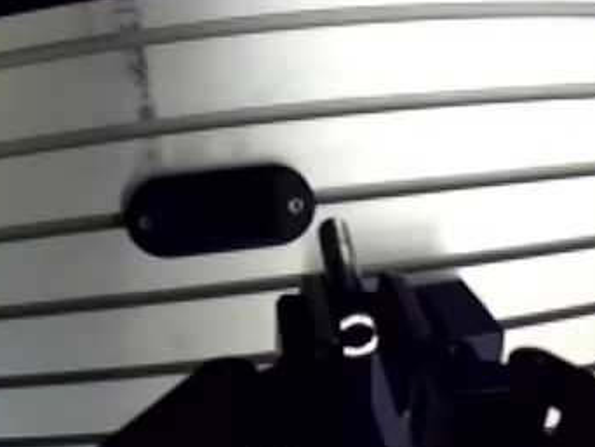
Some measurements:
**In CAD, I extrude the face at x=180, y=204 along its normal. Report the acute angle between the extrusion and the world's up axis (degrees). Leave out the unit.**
6

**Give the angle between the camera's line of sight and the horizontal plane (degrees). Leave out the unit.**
69

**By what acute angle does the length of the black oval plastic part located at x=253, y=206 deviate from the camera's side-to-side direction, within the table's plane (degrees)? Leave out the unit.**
4

